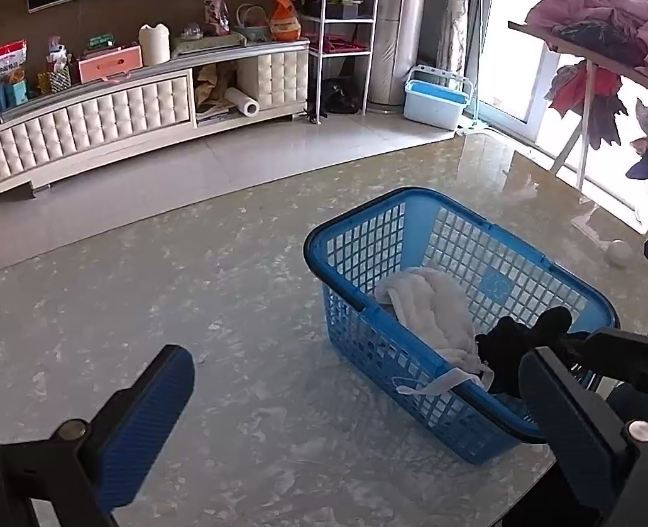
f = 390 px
Report the depth value at the point at column 476, row 77. In metres, please. Reply in plain English. Along the camera's viewing axis, the point at column 476, row 77 is 1.883 m out.
please estimate depth for the point at column 457, row 450
In metres, please. Reply in plain English. In camera coordinates, the point at column 457, row 450 has a depth of 0.312 m.
How far are the point at column 411, row 128 and the point at column 457, row 450 from each other (metres)? Reply in plain English. Straight-line distance, the point at column 411, row 128 to the point at column 457, row 450: 1.837 m.
Quick check: how far is the point at column 85, row 398 from the point at column 476, row 77 (metres)? Reply in plain English. As the crow flies, the point at column 85, row 398 to the point at column 476, row 77 is 2.251 m.
